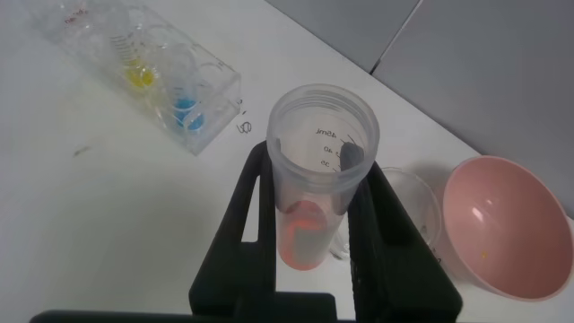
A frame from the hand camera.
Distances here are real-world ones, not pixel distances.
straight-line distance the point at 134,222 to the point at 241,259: 0.276 metres
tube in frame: true
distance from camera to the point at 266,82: 0.397 metres
